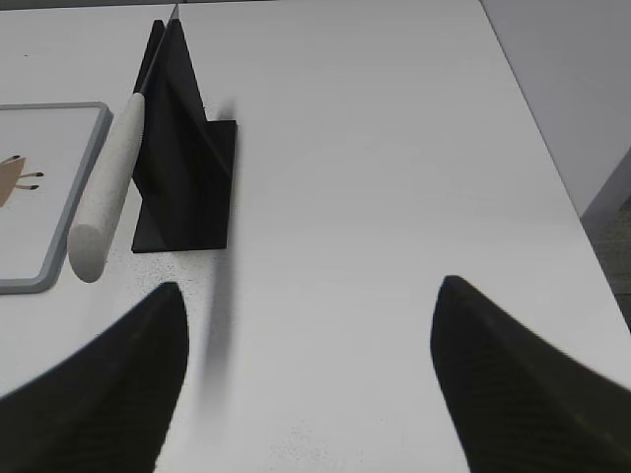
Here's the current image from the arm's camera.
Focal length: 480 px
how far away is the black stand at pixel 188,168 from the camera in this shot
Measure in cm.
About 41.0 centimetres.
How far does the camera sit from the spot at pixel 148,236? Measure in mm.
Roughly 416 millimetres.
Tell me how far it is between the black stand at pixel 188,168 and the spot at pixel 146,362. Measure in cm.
They're about 33.7 centimetres apart.
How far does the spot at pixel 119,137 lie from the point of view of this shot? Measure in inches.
It's about 11.4 inches away.
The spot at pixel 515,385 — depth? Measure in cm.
It's about 8.0 centimetres away.
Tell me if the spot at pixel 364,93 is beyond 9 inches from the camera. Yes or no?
Yes.
